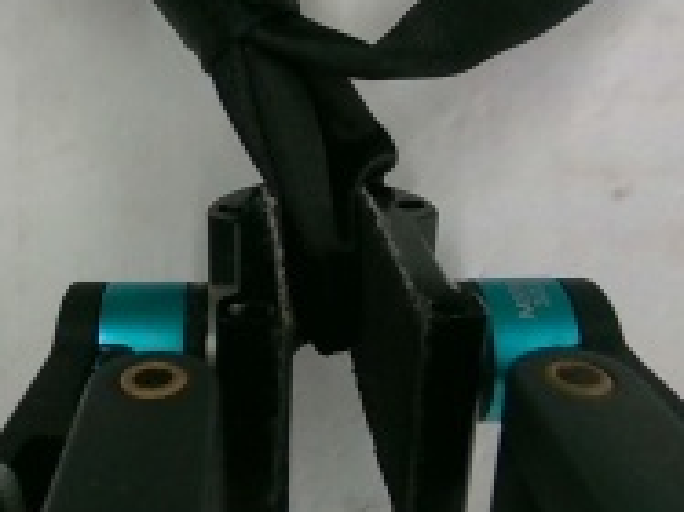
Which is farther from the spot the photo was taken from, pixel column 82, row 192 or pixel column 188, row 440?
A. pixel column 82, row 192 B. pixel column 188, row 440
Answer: A
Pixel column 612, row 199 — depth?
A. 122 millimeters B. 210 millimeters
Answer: A
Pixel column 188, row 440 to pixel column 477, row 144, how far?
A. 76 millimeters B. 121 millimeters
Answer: A
